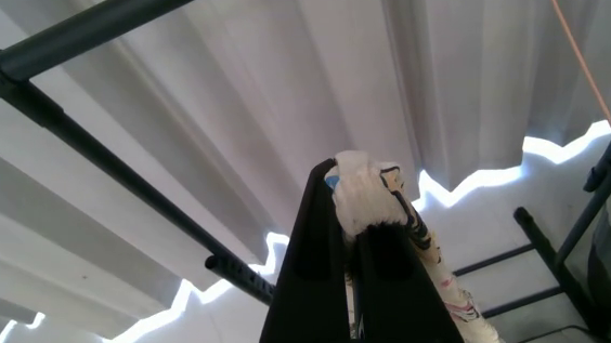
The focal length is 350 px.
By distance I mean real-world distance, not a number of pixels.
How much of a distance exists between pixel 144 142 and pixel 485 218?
3.522 ft

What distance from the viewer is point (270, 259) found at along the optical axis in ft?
4.38

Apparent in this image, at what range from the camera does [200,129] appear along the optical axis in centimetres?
88.4

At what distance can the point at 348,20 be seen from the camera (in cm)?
74.6

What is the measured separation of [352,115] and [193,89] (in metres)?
0.40

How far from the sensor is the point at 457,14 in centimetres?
78.9

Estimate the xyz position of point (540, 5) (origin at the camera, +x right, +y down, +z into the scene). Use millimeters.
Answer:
(541, -383, 809)

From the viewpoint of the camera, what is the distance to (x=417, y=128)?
1053 millimetres

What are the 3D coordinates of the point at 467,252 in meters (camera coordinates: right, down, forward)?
(0.530, 0.267, 1.137)

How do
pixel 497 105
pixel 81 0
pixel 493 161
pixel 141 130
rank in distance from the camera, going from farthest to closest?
pixel 493 161, pixel 497 105, pixel 141 130, pixel 81 0

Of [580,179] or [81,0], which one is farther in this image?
[580,179]

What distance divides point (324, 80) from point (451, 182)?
63.9 centimetres

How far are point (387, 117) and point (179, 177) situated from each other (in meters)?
0.59

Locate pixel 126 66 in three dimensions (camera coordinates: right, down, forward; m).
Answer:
(-0.370, -0.217, 0.730)

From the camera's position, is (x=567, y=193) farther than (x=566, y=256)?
Yes

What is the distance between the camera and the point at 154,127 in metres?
0.84

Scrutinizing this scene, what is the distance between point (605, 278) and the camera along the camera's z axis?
81.4cm

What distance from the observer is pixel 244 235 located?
3.966 ft

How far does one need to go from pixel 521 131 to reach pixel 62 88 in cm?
122.5

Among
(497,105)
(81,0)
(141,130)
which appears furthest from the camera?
(497,105)

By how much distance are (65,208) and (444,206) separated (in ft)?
3.85

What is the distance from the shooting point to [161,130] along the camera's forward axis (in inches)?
33.71
